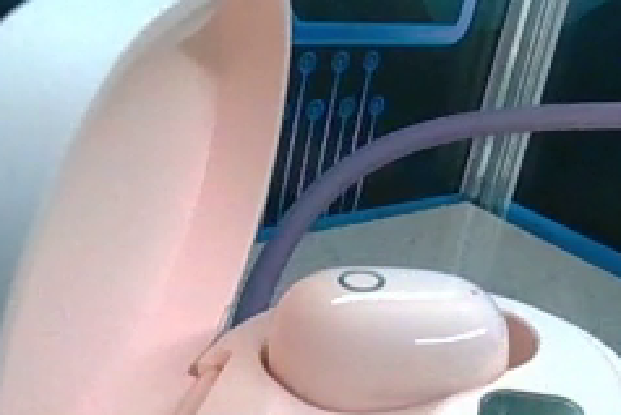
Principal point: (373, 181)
Operator: What is the position of the lid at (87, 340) expressed in the camera frame? Axes: x right, y down, z forward. Answer in centimetres.
Robot: (-2.3, 1.3, 8.1)
Operator: Write the position of the white earbud relative to the camera as x, y, z, in centimetres, using the axes x right, y down, z forward.
Robot: (-0.1, 1.3, 8.4)
